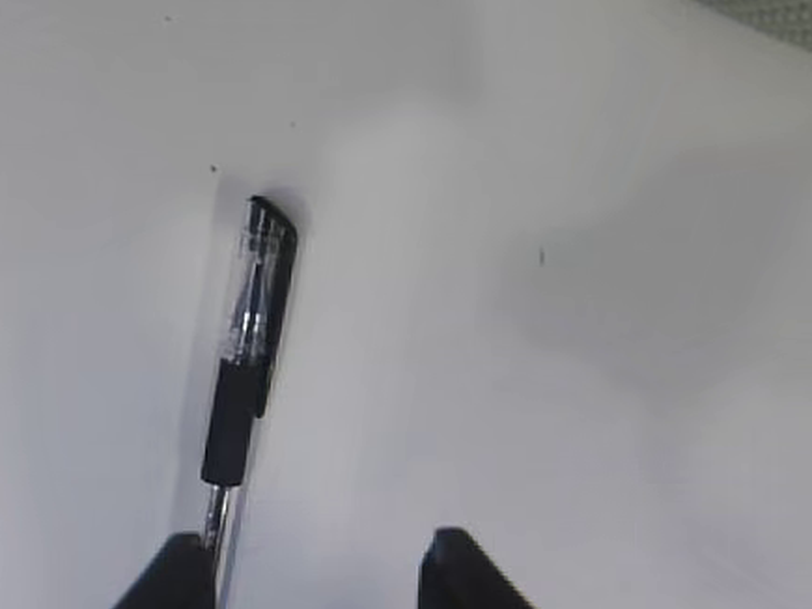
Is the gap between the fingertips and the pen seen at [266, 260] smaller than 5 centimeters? Nope
